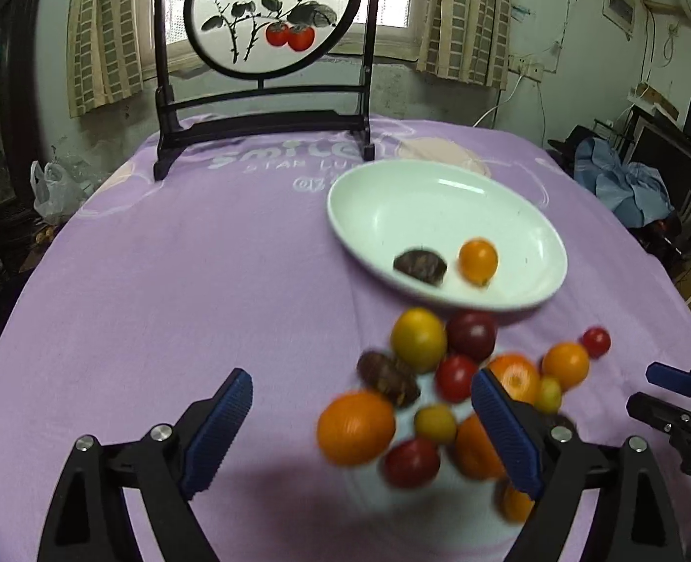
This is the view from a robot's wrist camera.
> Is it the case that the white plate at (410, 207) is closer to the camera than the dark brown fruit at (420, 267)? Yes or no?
no
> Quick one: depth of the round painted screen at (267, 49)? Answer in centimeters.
35.2cm
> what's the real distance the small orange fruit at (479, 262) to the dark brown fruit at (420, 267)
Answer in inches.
2.4in
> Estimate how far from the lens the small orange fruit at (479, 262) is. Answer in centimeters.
24.1cm
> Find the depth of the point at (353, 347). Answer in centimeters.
20.7cm
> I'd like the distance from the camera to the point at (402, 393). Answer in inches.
6.2in
